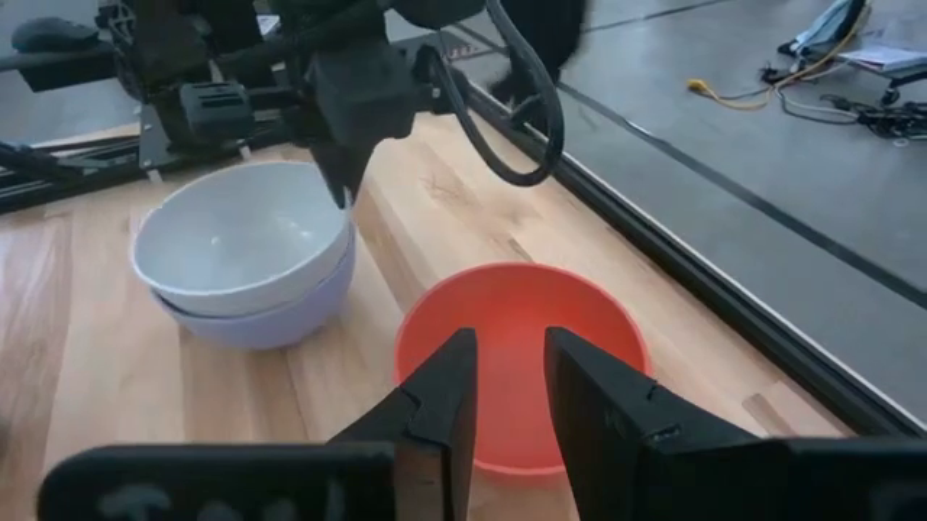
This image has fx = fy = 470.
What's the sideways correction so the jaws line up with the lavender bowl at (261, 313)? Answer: 5.6 in to the left
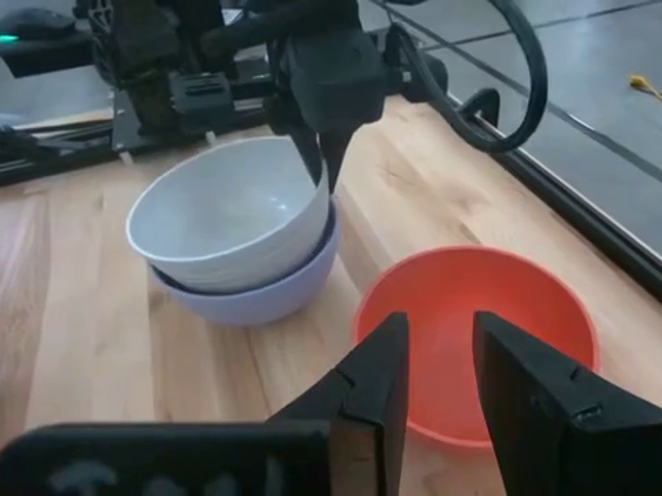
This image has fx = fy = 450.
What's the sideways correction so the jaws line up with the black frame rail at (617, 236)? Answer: 7.6 in to the right
